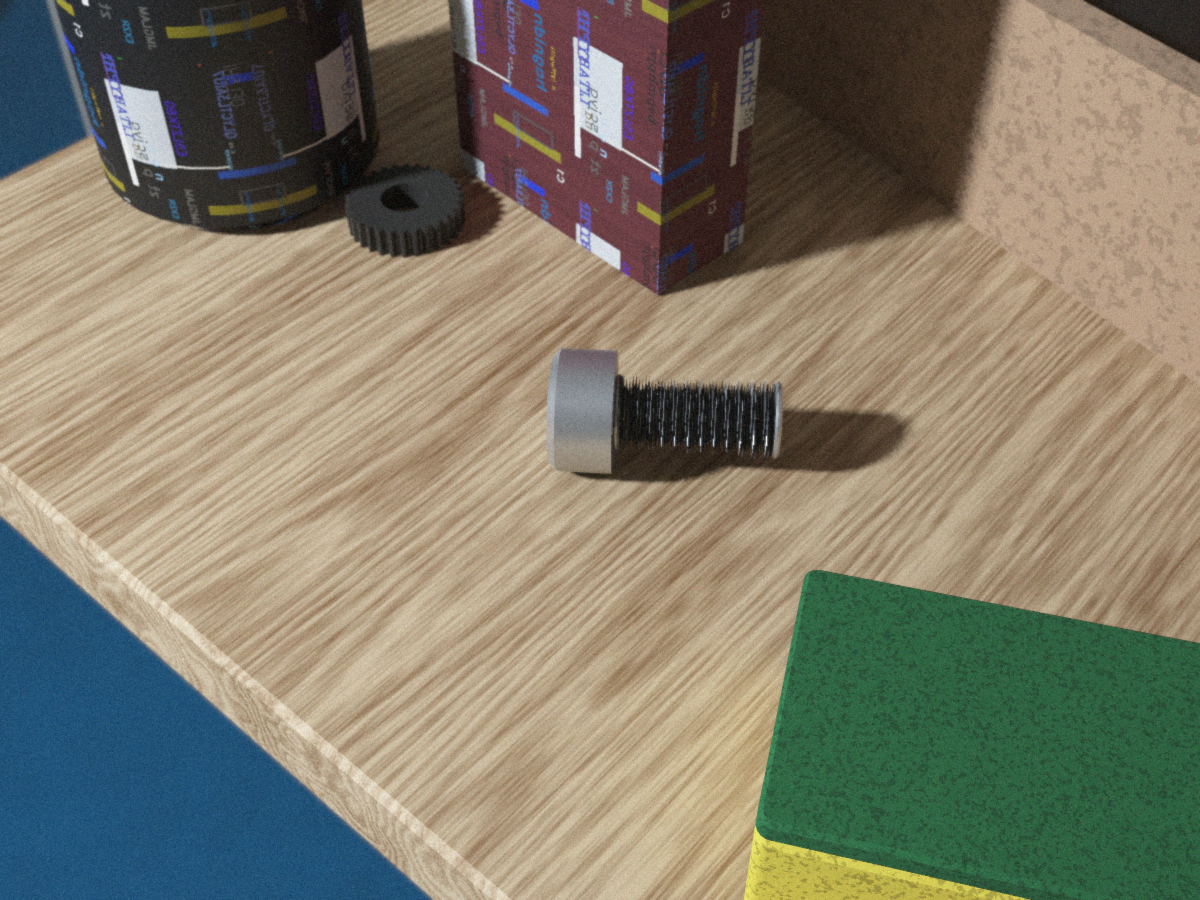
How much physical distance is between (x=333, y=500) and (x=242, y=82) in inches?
4.90

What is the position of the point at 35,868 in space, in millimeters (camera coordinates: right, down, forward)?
(-505, 375, 1280)

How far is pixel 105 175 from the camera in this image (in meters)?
0.456

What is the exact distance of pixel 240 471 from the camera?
0.366m

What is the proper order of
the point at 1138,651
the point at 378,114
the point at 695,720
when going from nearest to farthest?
the point at 1138,651
the point at 695,720
the point at 378,114

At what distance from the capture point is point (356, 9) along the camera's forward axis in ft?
1.372

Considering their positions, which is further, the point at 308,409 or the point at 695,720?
the point at 308,409

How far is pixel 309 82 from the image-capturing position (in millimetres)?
408

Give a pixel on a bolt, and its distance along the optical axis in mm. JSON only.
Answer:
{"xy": [620, 411], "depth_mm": 351}

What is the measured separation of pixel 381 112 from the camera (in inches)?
18.97

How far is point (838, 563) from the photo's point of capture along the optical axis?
13.57 inches

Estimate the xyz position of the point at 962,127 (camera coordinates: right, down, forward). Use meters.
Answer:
(0.107, -0.096, 0.424)

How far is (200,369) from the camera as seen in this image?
0.393 meters

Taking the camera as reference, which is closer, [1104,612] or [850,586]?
[850,586]

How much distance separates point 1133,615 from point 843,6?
0.705ft

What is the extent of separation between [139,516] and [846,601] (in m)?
0.178

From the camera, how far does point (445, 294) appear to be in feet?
1.362

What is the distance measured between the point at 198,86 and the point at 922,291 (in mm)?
212
